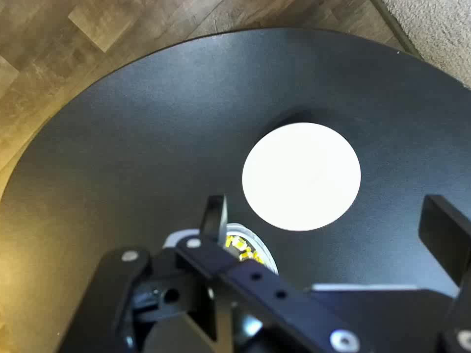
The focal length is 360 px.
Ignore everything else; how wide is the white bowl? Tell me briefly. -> Maybe 17.7 centimeters.
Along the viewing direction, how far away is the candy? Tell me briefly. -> Approximately 61.5 centimeters.
